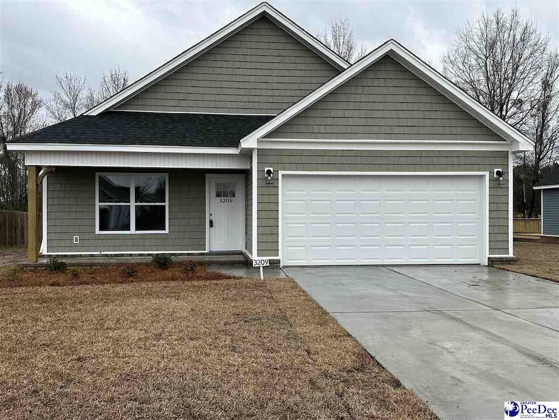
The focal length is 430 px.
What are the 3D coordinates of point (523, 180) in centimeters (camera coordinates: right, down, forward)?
(2016, -246, 3569)

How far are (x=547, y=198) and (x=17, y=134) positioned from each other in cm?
2935

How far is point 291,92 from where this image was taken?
1307 cm

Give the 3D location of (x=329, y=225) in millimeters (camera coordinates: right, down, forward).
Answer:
(1231, 379, 10539)

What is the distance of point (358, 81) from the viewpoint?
10.3m

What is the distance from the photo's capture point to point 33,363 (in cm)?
400

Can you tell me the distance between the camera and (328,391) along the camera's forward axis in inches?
135

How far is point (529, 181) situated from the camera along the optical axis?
1444 inches

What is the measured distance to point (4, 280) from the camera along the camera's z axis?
28.6 feet

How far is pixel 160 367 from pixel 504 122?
967 centimetres

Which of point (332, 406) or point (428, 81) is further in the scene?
point (428, 81)

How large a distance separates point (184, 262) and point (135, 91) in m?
5.33

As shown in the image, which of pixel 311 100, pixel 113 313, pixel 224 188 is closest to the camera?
pixel 113 313

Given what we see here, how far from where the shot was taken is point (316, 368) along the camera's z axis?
3889mm

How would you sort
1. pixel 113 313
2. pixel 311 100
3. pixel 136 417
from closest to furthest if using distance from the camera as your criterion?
pixel 136 417 → pixel 113 313 → pixel 311 100

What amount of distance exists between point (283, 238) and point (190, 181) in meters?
3.39

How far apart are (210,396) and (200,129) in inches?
355

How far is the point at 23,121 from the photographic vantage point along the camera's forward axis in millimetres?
25531

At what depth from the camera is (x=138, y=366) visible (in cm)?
393

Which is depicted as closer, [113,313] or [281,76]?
[113,313]

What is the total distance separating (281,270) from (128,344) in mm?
5509

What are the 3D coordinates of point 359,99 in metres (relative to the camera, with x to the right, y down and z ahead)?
(1.91, -2.63, 10.33)

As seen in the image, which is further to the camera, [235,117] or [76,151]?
[235,117]
